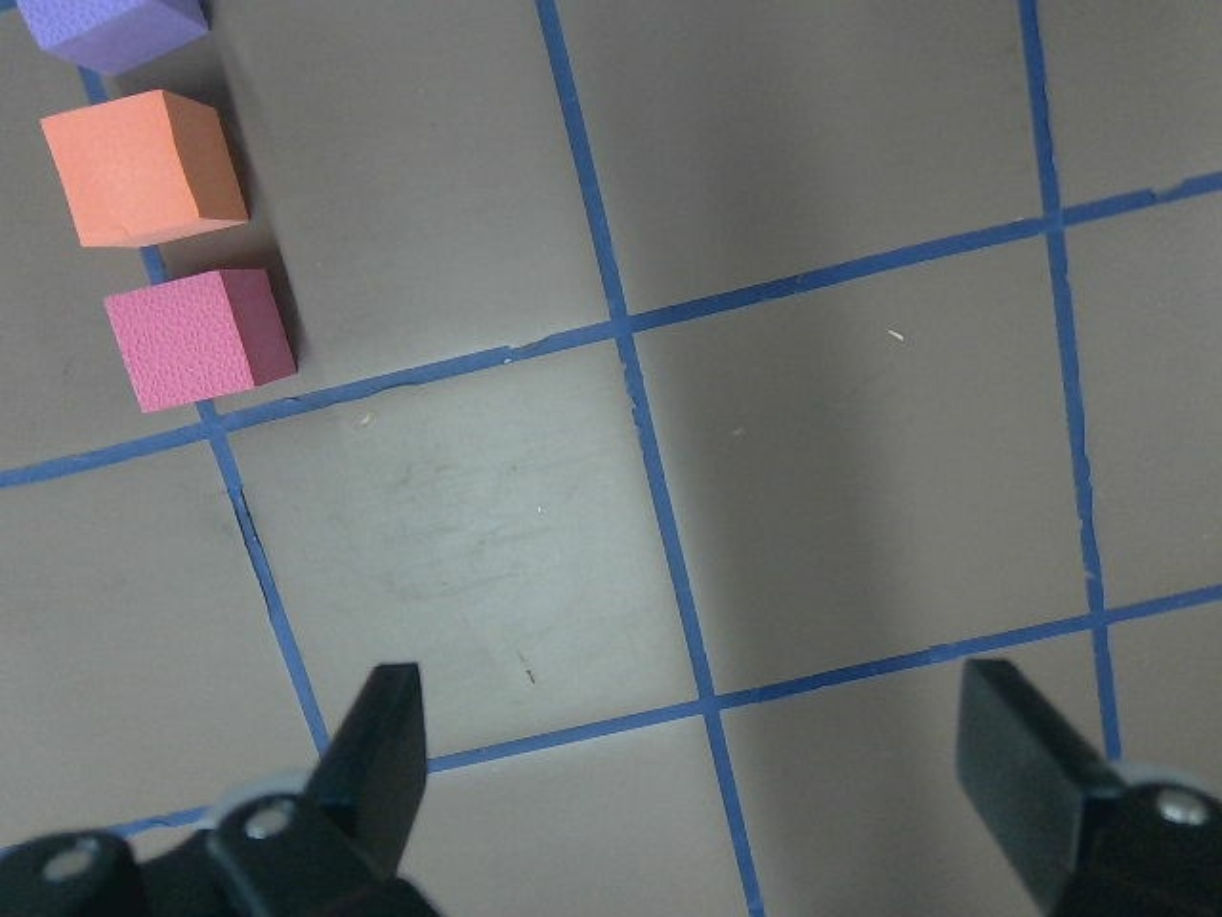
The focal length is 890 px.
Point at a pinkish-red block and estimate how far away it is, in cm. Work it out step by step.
Position in the image: (201, 335)
Opposite edges: (186, 277), (215, 396)
Span in pixels = √((215 − 186)² + (396 − 277)²) = 122 px
Physical span ≈ 6.0 cm
Depth = focal length × physical span / span in pixels = 890 × 6.0 / 122 = 43.8 cm
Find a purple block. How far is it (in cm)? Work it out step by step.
Position in the image: (107, 37)
Opposite edges: (35, 37), (197, 37)
Span in pixels = 197 − 35 = 162 px
Physical span ≈ 7.6 cm
Depth = focal length × physical span / span in pixels = 890 × 7.6 / 162 = 41.8 cm
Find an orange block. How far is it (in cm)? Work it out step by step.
Position in the image: (142, 161)
Opposite edges: (65, 189), (226, 150)
Span in pixels = √((226 − 65)² + (189 − 150)²) = 166 px
Physical span ≈ 7.8 cm
Depth = focal length × physical span / span in pixels = 890 × 7.8 / 166 = 41.8 cm
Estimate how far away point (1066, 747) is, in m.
0.113
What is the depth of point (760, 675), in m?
0.546
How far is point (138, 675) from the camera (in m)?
0.547
